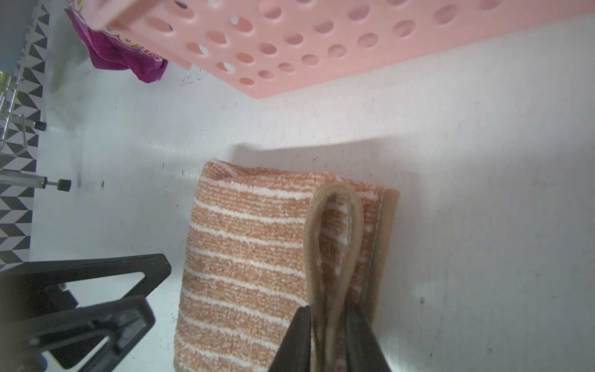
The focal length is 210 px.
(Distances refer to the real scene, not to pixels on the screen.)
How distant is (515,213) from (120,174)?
13.20 inches

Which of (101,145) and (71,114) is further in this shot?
(71,114)

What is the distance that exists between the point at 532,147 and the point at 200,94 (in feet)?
0.70

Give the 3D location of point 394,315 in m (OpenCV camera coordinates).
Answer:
(0.044, 0.056, 0.101)

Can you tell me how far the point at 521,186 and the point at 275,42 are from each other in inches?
4.62

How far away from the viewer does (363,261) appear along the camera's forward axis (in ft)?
0.29

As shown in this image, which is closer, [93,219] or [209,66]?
[209,66]

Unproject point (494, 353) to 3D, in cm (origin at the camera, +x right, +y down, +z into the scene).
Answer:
(7.7, 6.2, 8.4)

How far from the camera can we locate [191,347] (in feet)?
0.38

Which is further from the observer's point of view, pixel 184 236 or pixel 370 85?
pixel 184 236

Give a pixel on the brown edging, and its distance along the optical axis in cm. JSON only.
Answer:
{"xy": [386, 245], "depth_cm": 9.3}

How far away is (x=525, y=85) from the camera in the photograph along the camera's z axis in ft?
0.28

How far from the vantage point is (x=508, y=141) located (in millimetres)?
86

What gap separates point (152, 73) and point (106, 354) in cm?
22.3

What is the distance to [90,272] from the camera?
12.6cm

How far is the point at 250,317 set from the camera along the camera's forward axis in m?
0.10

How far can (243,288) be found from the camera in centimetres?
10.8

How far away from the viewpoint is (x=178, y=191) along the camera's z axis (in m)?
0.18
